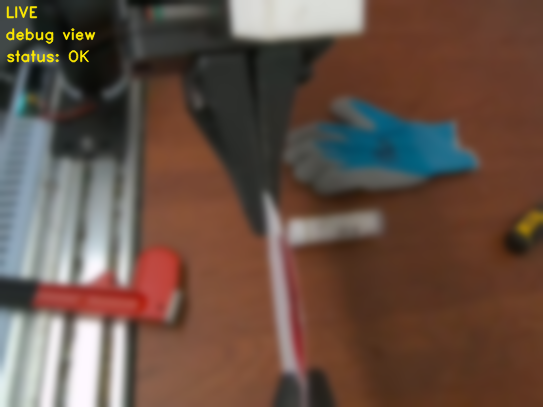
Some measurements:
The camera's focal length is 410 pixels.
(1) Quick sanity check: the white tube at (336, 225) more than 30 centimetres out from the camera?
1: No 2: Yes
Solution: 2
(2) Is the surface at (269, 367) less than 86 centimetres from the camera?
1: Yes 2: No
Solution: 1
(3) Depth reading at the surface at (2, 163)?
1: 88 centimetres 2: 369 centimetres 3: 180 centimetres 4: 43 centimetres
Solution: 4
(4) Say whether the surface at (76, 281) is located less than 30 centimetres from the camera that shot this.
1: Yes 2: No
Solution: 2
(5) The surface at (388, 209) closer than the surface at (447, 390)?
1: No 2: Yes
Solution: 1
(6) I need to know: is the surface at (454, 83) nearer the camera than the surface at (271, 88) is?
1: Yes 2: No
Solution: 2
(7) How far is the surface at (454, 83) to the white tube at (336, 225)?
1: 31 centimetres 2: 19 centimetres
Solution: 1
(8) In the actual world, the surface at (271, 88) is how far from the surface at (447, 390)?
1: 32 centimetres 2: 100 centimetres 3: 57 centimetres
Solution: 1
